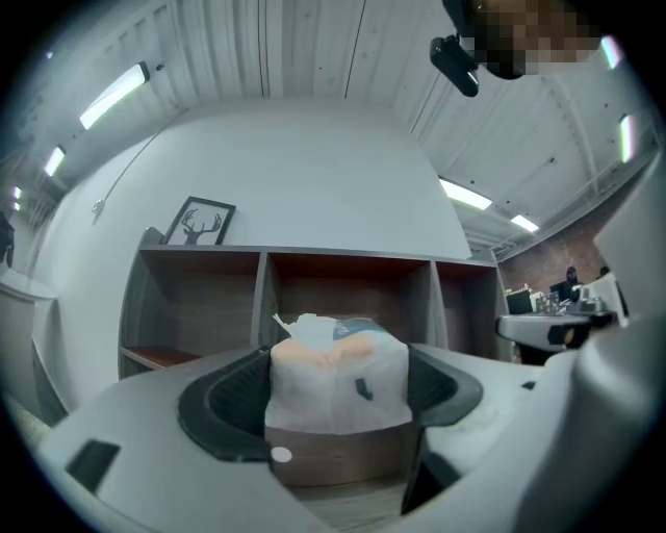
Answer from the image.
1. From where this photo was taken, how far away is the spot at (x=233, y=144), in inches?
~22.0in
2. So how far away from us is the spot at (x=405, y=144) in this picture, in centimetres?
~73.9cm
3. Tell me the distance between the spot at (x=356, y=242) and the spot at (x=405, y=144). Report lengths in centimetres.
~79.5cm
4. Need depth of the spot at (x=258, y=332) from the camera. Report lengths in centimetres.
~19.8cm
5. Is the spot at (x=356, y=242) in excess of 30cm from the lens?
yes
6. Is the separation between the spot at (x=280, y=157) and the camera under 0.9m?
yes
